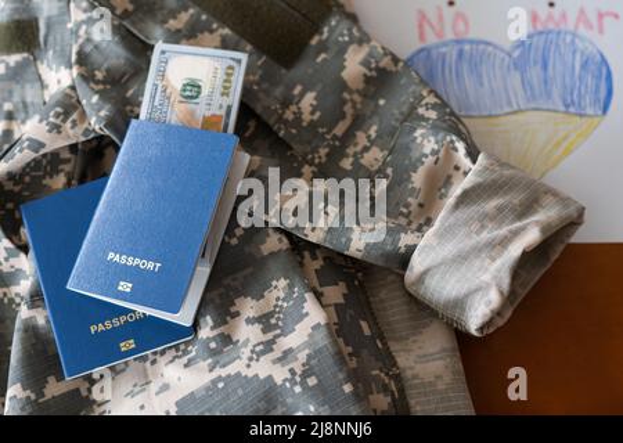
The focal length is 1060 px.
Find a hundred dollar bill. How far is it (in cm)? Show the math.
Position in the image: (194, 86)
Endpoints: (146, 87), (241, 86)
Size in pixels = √((241 − 146)² + (87 − 86)²) = 95 px
Real size ≈ 6.7 cm
Distance = focal length × real size ÷ size in pixels = 1060 × 6.7 ÷ 95 = 74.8 cm
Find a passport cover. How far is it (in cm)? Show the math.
Position in the image: (75, 310)
Endpoints: (42, 198), (119, 360)
Size in pixels = √((119 − 42)² + (360 − 198)²) = 179 px
Real size ≈ 12.1 cm
Distance = focal length × real size ÷ size in pixels = 1060 × 12.1 ÷ 179 = 71.7 cm
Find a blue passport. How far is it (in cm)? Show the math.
Position in the image: (158, 220)
Endpoints: (125, 306), (194, 129)
Size in pixels = √((194 − 125)² + (306 − 129)²) = 190 px
Real size ≈ 12.8 cm
Distance = focal length × real size ÷ size in pixels = 1060 × 12.8 ÷ 190 = 71.4 cm
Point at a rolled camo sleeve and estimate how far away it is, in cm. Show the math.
Position in the image: (490, 245)
Endpoints: (435, 308), (544, 184)
Size in pixels = √((544 − 435)² + (308 − 184)²) = 165 px
Real size ≈ 10.7 cm
Distance = focal length × real size ÷ size in pixels = 1060 × 10.7 ÷ 165 = 68.7 cm
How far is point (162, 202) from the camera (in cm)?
71.4
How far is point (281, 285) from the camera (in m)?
0.72
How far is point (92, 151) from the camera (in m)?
0.77
